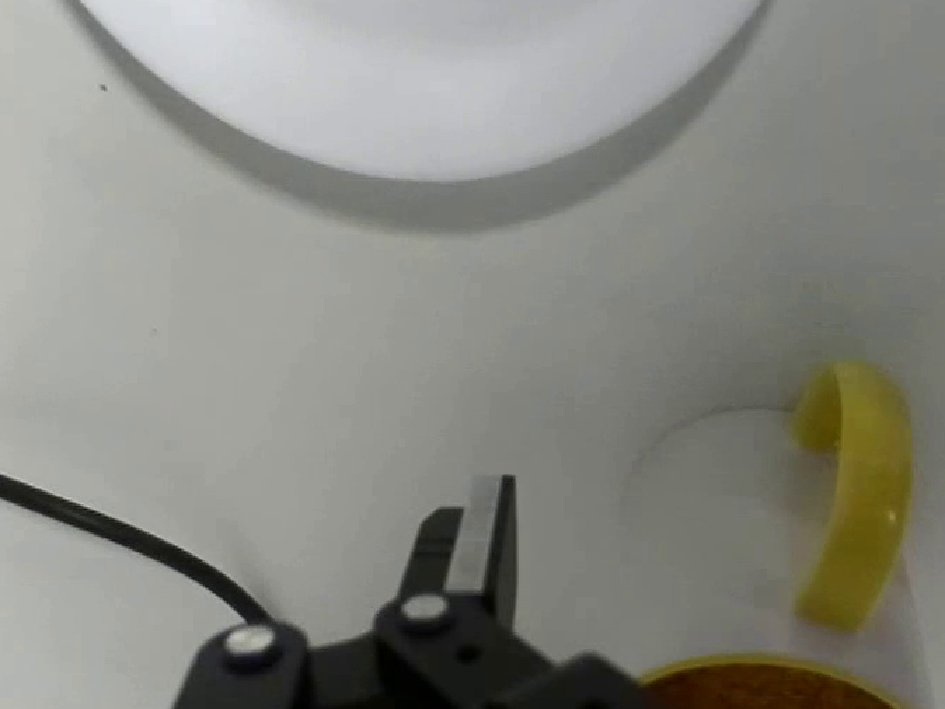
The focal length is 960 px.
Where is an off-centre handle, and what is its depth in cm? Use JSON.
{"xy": [874, 509], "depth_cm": 19.0}
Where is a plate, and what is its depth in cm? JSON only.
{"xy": [422, 101], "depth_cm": 23.1}
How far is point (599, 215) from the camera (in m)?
0.248
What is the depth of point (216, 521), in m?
0.326
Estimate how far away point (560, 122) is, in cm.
22.2
